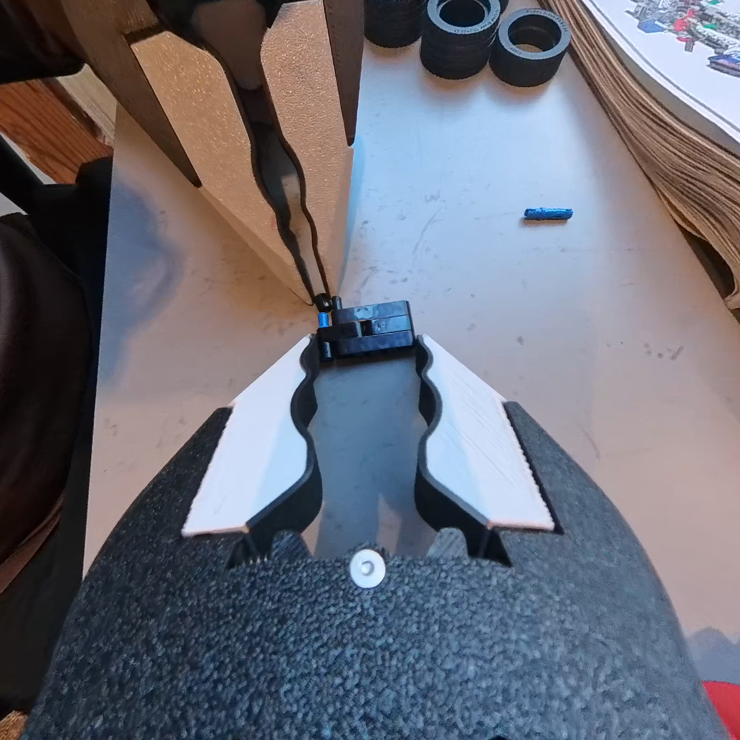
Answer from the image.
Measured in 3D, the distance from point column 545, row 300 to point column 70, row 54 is 34.1 centimetres.
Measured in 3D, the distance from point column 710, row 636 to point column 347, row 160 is 23.7 centimetres.
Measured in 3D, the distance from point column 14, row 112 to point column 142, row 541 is 97.5 centimetres.
